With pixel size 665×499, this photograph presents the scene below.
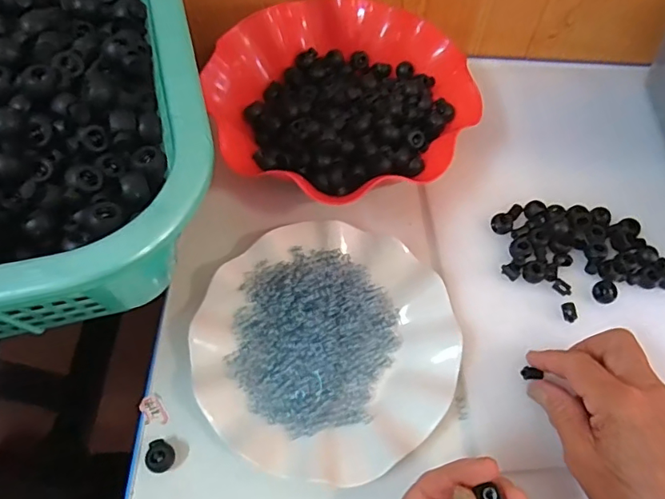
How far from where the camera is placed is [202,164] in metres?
0.21

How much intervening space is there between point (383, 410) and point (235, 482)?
10.6 cm

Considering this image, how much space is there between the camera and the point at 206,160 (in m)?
0.22

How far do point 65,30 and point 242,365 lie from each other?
0.23 metres

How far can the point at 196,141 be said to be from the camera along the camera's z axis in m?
0.22

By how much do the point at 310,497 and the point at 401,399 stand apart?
8.5 centimetres

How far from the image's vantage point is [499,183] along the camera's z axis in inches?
17.38

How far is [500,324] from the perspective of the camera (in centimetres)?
37.7

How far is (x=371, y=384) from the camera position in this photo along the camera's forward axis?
1.172 ft

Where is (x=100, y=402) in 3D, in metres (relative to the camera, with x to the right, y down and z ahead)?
(-0.224, 0.149, 0.506)

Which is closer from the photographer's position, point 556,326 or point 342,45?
point 556,326

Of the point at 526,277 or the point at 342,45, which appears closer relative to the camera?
the point at 526,277

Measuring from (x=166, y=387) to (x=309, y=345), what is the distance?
0.10 metres

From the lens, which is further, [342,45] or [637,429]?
[342,45]

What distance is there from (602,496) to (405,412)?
0.402ft

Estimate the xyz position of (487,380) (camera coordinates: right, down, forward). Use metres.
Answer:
(0.112, 0.094, 0.360)

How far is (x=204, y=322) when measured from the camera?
0.36 meters

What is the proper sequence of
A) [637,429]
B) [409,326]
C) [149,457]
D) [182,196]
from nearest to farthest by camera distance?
[182,196]
[637,429]
[149,457]
[409,326]

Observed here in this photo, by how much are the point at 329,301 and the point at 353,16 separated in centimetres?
28.5

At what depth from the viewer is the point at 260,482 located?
330mm

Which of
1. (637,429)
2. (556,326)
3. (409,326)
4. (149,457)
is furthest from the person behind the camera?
(409,326)

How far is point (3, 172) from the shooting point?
0.26 metres

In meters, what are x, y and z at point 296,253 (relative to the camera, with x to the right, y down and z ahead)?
(-0.027, 0.003, 0.397)
